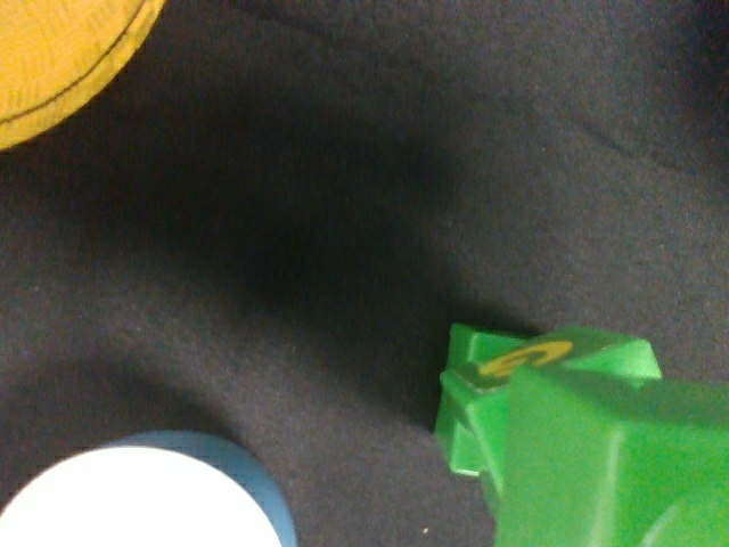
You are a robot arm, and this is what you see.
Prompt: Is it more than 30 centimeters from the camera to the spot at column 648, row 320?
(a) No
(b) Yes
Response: (a)

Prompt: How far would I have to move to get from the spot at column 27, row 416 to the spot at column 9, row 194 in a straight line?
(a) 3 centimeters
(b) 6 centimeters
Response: (b)

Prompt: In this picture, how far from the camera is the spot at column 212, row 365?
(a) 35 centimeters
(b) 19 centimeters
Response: (b)

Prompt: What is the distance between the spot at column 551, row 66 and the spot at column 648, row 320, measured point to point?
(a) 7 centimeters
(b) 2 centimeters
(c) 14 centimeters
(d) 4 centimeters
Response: (a)

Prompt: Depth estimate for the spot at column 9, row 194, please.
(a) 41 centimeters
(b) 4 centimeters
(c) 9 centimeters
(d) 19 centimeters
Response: (d)

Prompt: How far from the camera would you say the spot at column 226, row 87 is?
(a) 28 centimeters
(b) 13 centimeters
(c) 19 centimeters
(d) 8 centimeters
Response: (c)

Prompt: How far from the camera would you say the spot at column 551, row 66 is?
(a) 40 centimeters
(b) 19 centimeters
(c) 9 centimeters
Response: (b)

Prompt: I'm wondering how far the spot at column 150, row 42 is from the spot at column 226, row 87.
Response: 2 centimeters

